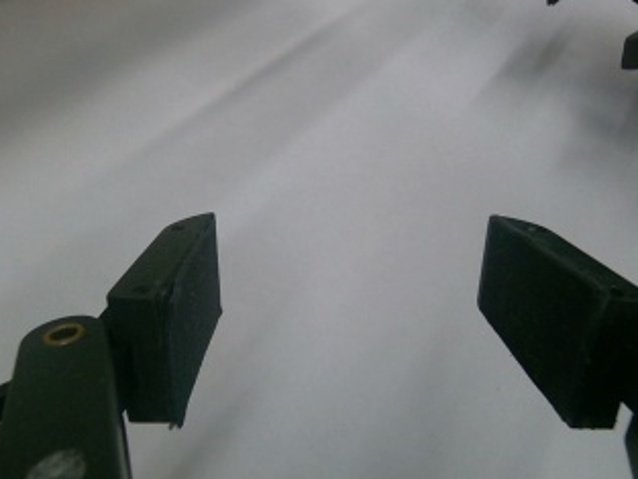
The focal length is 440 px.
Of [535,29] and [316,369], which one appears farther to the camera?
[535,29]

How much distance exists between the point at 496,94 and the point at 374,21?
0.310 ft

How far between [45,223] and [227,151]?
0.08m

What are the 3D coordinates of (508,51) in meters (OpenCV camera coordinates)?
(0.138, -0.137, 0.326)

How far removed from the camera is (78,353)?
0.06m

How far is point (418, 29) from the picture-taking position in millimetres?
307

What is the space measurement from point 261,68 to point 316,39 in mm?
50

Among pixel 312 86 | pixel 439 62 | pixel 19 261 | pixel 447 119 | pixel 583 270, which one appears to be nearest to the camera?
pixel 583 270

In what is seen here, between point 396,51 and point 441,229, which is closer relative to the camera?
point 441,229

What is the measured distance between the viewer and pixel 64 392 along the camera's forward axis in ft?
0.18

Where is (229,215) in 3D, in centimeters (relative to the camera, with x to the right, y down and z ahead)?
(-3.8, -1.0, 18.7)

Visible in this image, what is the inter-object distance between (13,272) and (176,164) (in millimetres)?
75

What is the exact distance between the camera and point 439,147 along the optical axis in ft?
0.83

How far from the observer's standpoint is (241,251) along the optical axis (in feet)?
0.59

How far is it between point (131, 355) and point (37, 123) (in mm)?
153

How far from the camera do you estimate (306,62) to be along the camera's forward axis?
252 mm

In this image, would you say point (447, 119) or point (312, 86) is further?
point (447, 119)

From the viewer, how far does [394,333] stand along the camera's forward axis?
0.18 meters

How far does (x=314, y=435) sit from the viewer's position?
155mm

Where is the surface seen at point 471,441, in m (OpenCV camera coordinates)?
(0.059, 0.078, 0.173)

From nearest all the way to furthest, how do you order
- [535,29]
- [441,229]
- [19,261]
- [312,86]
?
[19,261] → [441,229] → [312,86] → [535,29]

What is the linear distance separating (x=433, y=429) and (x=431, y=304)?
52 millimetres

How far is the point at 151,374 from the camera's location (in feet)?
0.24
